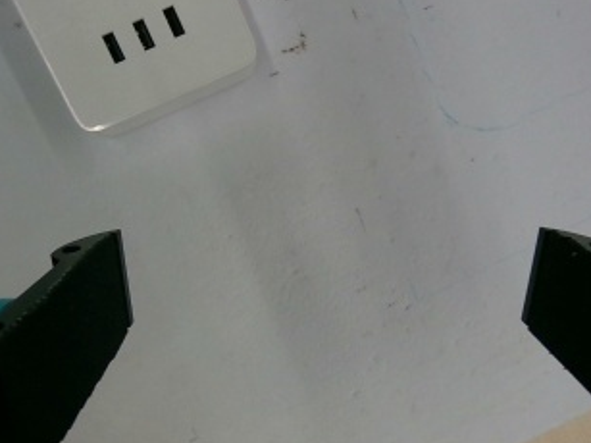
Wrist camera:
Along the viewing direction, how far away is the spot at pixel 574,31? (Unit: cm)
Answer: 23.2 cm.
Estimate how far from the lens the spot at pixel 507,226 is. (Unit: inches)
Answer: 9.6 in.
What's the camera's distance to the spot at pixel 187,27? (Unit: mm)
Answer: 177 mm.
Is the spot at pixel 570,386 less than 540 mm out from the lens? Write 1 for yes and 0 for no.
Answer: 1
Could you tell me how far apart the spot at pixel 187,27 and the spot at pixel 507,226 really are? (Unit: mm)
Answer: 200 mm.
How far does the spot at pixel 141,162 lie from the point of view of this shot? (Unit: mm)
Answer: 210 mm.
